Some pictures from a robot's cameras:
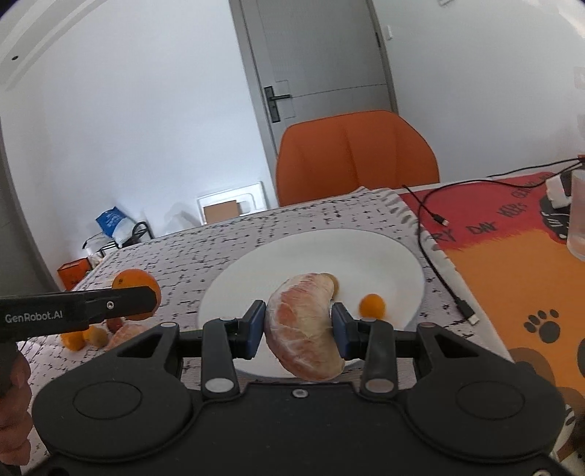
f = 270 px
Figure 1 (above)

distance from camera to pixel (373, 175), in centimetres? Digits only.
78.2

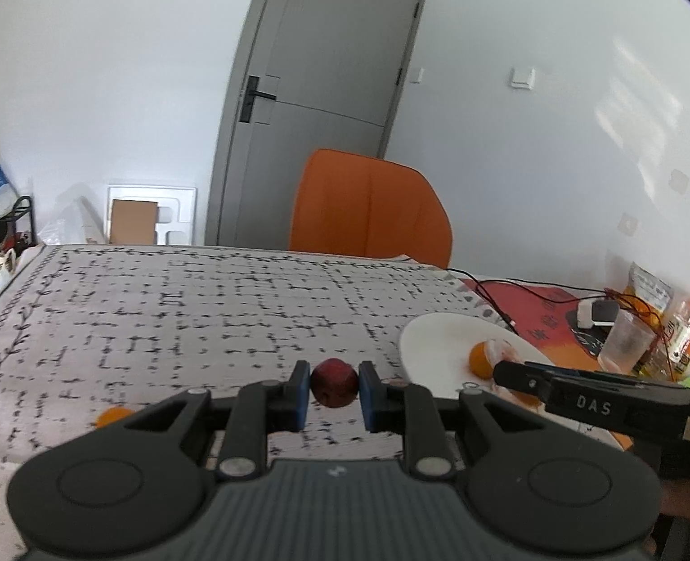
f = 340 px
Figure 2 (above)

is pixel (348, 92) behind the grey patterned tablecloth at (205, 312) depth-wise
Yes.

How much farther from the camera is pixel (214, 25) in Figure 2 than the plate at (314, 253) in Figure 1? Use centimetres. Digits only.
82.1

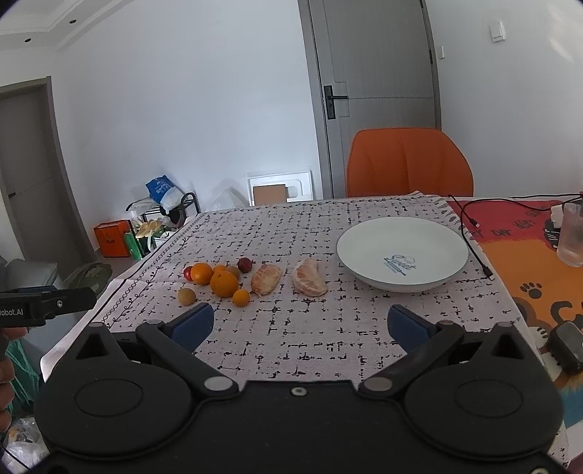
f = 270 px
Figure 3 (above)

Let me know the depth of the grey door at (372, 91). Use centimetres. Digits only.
158.8

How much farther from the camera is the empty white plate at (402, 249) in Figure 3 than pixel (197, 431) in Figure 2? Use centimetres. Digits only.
36.8

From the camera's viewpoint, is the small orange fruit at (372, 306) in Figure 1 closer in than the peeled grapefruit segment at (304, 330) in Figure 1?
No.

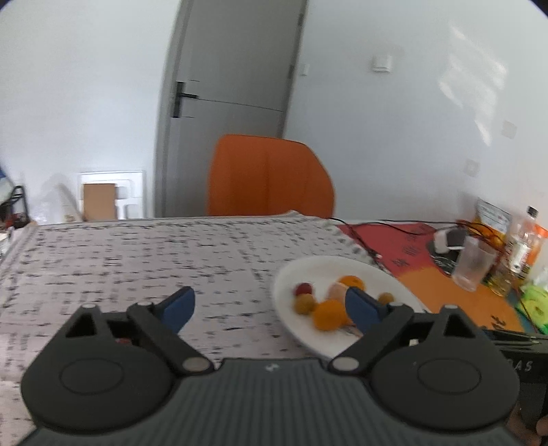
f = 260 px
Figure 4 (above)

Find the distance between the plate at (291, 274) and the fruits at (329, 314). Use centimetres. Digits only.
8.1

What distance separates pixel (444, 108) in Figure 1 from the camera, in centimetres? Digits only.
99.7

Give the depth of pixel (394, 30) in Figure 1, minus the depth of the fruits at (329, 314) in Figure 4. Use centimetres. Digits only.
86.3

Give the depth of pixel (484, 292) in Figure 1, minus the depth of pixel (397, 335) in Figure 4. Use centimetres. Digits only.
15.5

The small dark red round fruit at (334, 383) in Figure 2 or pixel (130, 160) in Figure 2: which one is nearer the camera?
small dark red round fruit at (334, 383) in Figure 2

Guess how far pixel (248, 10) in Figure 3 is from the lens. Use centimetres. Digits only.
137.4

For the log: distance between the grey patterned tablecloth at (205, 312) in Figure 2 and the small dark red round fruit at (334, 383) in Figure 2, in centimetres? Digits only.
23.5

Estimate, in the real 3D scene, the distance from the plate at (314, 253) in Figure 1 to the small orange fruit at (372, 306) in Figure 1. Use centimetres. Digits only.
11.6

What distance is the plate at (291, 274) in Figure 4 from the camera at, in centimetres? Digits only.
33.3

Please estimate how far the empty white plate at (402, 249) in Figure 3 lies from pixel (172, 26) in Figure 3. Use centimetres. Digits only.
225.3

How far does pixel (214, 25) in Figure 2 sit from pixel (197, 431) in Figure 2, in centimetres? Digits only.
172.7

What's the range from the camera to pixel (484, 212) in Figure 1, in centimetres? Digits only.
36.6

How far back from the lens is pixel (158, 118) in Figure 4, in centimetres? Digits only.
137.8

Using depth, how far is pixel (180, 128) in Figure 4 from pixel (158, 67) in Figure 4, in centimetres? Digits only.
44.7

